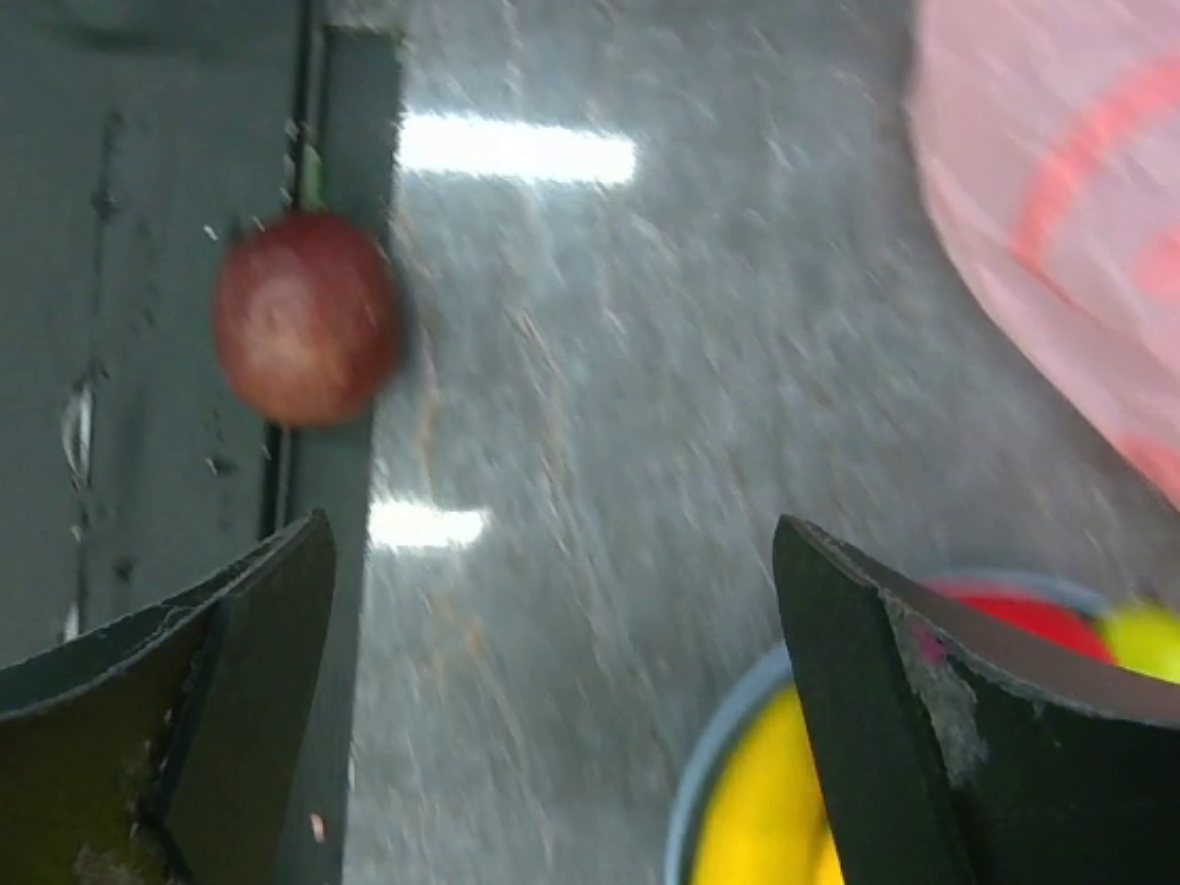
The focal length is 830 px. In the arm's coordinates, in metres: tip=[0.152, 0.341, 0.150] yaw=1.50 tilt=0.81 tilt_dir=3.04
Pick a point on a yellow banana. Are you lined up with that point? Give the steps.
Yellow banana: at (771, 873)
Going straight down, the gripper lands at: (545, 467)
Offset right in the picture: about 0.065 m
Offset up in the picture: about -0.118 m
Picture right, in the arm's axes = (cos(yaw), sin(yaw)) = (cos(1.50), sin(1.50)) = (0.071, 0.997)
Picture up, in the arm's axes = (-sin(yaw), cos(yaw)) = (-0.997, 0.071)
Move = offset right * picture right + offset up * picture up = 0.065 * (0.071, 0.997) + (-0.118) * (-0.997, 0.071) = (0.122, 0.056) m
New position = tip + move = (0.152, 0.341) + (0.122, 0.056) = (0.274, 0.397) m
Length of the move = sqrt(0.122^2 + 0.056^2) = 0.134 m
Lined up (within 0.02 m)? 0.134 >= 0.02, so no
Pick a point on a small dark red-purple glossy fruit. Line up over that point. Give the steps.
Small dark red-purple glossy fruit: at (304, 317)
Going straight down, the gripper lands at: (545, 467)
Offset right in the picture: about -0.069 m
Offset up in the picture: about 0.047 m
Picture right, in the arm's axes = (cos(yaw), sin(yaw)) = (cos(1.50), sin(1.50)) = (0.071, 0.997)
Picture up, in the arm's axes = (-sin(yaw), cos(yaw)) = (-0.997, 0.071)
Move = offset right * picture right + offset up * picture up = -0.069 * (0.071, 0.997) + 0.047 * (-0.997, 0.071) = (-0.052, -0.065) m
New position = tip + move = (0.152, 0.341) + (-0.052, -0.065) = (0.100, 0.276) m
Length of the move = sqrt((-0.052)^2 + (-0.065)^2) = 0.083 m
Lined up already (within 0.02 m)? 0.083 >= 0.02, so no
